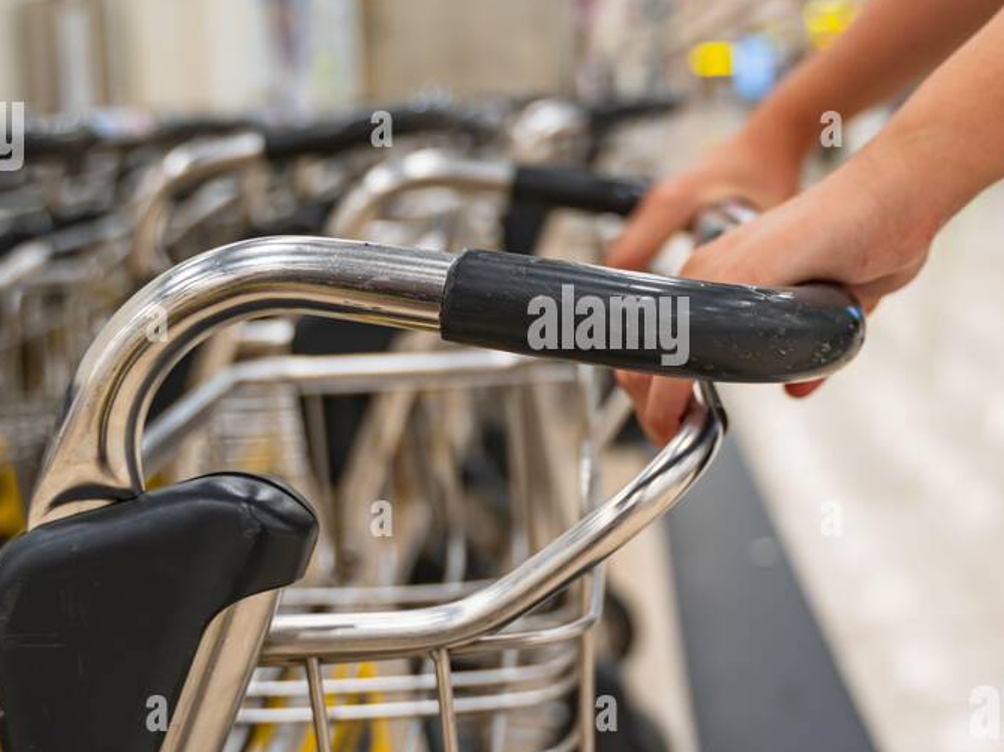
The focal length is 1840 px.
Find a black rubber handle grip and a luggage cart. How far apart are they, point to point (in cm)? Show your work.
Black rubber handle grip: pixel (649, 321), depth ≈ 61.4 cm
Luggage cart: pixel (245, 659), depth ≈ 65.6 cm
Offset across the image ≈ 18.6 cm
Depth offset = 65.6 − 61.4 = 4.2 cm
Total distance = √(offset across the image² + depth offset²) = √(18.6² + 4.2²) = 19.1 cm
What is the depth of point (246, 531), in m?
0.63
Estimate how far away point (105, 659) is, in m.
0.64
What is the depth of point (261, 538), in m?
0.63
